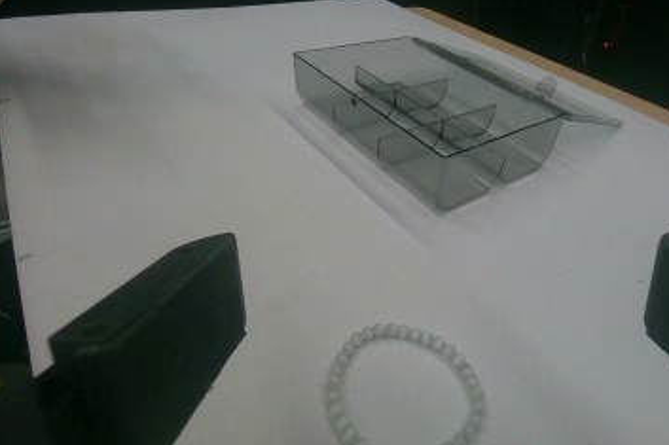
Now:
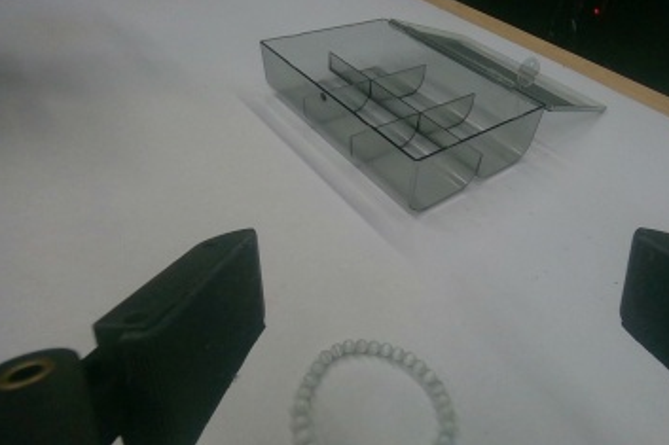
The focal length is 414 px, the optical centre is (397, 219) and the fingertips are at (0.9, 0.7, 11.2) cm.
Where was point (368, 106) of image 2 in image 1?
[393, 116]
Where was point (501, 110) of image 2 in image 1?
[521, 120]
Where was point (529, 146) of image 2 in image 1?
[549, 155]
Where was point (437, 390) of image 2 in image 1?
[466, 373]
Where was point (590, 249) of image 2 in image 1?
[612, 250]
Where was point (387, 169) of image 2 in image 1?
[413, 171]
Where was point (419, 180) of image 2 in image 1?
[446, 180]
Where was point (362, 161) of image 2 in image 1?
[389, 164]
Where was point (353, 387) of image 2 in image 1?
[383, 368]
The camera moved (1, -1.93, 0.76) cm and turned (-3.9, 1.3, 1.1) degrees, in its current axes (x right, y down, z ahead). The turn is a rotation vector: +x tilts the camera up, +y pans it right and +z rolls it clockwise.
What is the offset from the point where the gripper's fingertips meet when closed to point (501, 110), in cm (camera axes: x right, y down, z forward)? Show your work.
Match in image 1: (521, 120)
Lens distortion: small
With the camera's turn undone = (521, 120) rotated by (3.9, -1.3, -1.1) degrees = (511, 88)
Disparity in y = 88 - 110 = -22 px
Pixels from centre = 88 - 219 = -131 px
Depth = (focal length * move down - pixels from centre * move ahead) / disparity = (414 * (-1.93) - (-131) * 0.76) / (-22) = (-799.02 - (-99.56)) / (-22) = -699.46 / (-22) = 31.8 cm
Right of the camera = (x - centre x) * depth / focal length = (501 - 397) * 31.8 / 414 = 8.0 cm
Down from the camera = (y - centre y) * depth / focal length = (110 - 219) * 31.8 / 414 = -8.4 cm
From the fingertips = (right, down, depth) - fingertips = (8.0, -8.4, 31.8) - (0.9, 0.7, 11.2) = (7.1, -9.1, 20.6) cm
Between the fingers? no
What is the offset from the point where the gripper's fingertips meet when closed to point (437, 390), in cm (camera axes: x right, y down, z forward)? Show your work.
Match in image 1: (466, 373)
Lens distortion: small
With the camera's turn undone = (466, 373) rotated by (3.9, -1.3, -1.1) degrees = (458, 340)
Disparity in y = 340 - 390 = -50 px
Pixels from centre = 340 - 219 = 121 px
Depth = (focal length * move down - pixels from centre * move ahead) / disparity = (414 * (-1.93) - 121 * 0.76) / (-50) = (-799.02 - 91.96) / (-50) = -890.98 / (-50) = 17.8 cm
Right of the camera = (x - centre x) * depth / focal length = (437 - 397) * 17.8 / 414 = 1.7 cm
Down from the camera = (y - centre y) * depth / focal length = (390 - 219) * 17.8 / 414 = 7.4 cm
From the fingertips = (right, down, depth) - fingertips = (1.7, 7.4, 17.8) - (0.9, 0.7, 11.2) = (0.8, 6.7, 6.6) cm
Between the fingers? no
